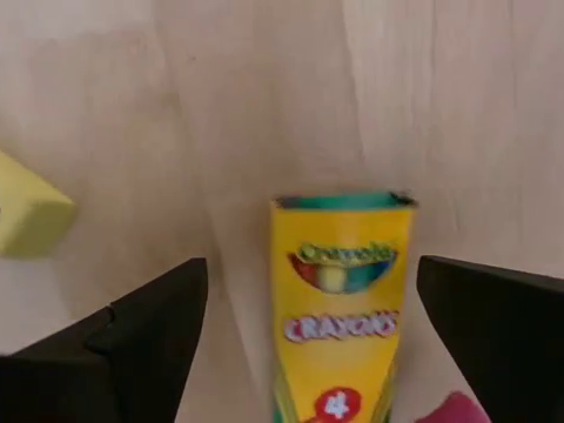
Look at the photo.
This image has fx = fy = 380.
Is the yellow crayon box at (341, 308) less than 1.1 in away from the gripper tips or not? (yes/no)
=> Yes.
